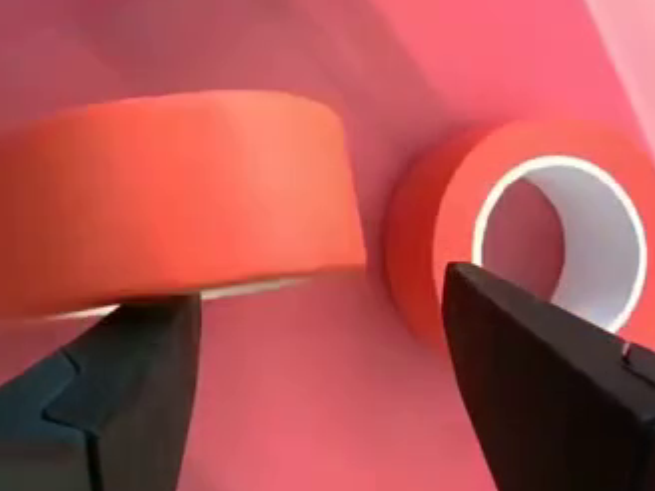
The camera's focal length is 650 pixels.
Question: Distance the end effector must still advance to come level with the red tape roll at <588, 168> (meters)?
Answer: 0.037

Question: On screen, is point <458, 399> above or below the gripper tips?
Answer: below

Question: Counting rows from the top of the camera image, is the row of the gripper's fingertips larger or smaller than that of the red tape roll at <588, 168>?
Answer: larger

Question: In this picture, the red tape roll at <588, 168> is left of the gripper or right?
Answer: right

